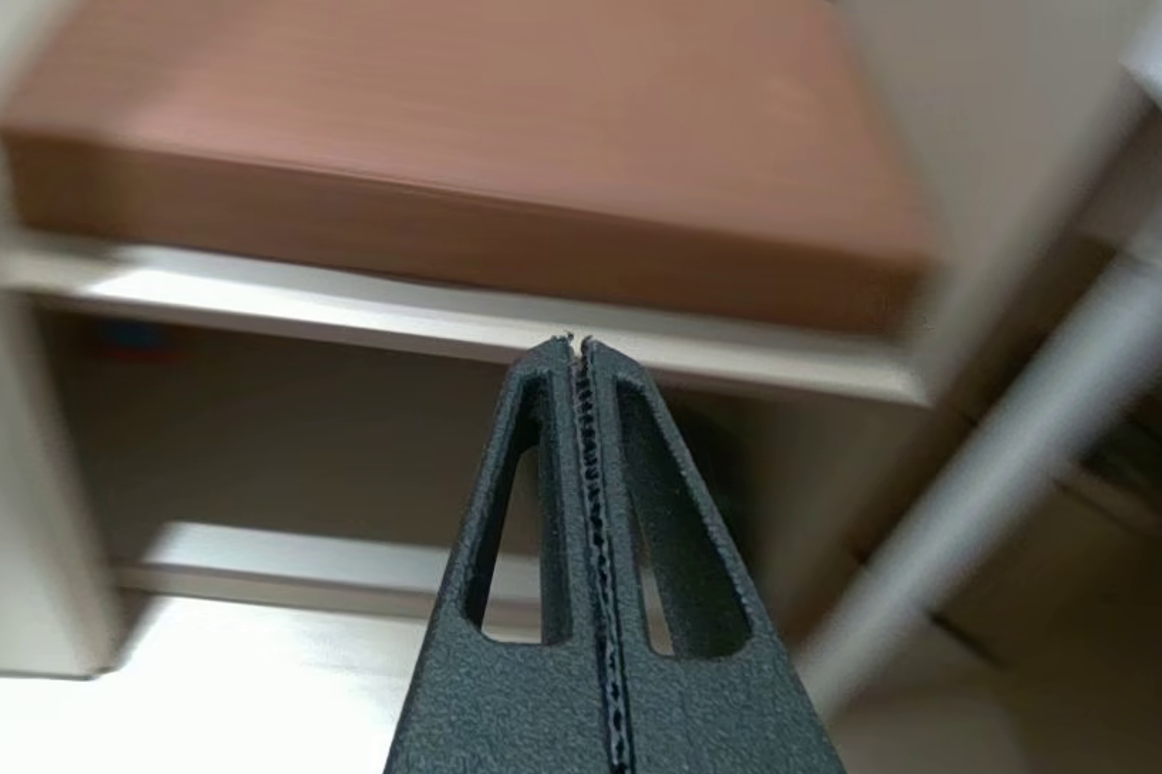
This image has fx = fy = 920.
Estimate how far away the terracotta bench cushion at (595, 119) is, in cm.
70.5
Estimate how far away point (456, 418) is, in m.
1.068
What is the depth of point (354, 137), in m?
0.647
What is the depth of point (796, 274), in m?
0.678
